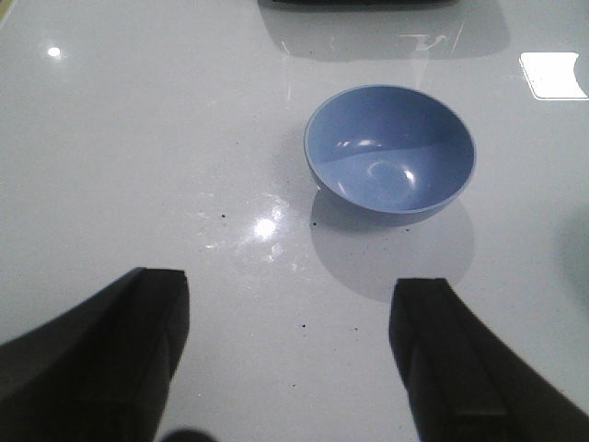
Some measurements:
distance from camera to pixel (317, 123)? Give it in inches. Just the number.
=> 14.9
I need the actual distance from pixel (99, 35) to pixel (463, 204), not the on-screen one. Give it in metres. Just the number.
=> 0.440
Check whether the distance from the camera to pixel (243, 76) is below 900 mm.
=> yes
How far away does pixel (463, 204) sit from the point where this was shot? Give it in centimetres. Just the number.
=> 39.2
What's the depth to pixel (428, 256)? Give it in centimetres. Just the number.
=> 36.4
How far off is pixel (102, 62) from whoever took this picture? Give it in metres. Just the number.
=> 0.500
